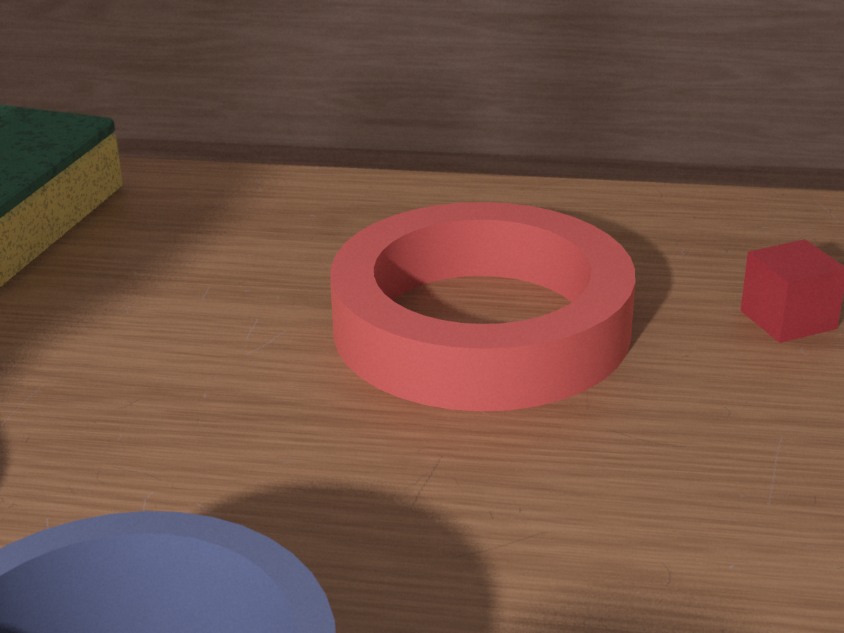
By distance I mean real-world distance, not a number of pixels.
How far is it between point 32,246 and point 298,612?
0.286 meters

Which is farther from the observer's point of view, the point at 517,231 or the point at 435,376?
the point at 517,231

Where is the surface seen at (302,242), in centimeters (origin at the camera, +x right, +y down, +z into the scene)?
(-4.8, -3.0, 54.0)

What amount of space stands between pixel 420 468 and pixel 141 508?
0.084 m

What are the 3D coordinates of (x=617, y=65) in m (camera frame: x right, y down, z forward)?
(0.400, -0.516, 2.750)

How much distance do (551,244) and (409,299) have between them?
0.185ft

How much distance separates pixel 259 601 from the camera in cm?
30.3

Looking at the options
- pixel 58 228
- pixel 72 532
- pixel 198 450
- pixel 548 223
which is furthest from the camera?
pixel 58 228

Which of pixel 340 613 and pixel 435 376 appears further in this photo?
pixel 435 376

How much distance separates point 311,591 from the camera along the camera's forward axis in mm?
290

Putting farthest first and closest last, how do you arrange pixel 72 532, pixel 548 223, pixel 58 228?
1. pixel 58 228
2. pixel 548 223
3. pixel 72 532

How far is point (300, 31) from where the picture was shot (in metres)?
2.806

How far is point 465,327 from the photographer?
43.4cm

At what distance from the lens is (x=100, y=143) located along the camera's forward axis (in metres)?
0.564

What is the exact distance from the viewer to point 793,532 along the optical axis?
0.381m

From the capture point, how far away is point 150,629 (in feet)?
1.057

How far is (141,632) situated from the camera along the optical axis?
0.322 metres

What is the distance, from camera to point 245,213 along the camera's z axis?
1.849 feet

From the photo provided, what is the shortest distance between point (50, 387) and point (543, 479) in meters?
0.170

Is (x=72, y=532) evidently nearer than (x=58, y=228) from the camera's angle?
Yes

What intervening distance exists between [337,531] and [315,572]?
0.018m

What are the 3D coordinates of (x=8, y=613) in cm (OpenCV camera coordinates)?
(-9.3, 6.7, 30.1)

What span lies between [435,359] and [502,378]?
0.073 ft
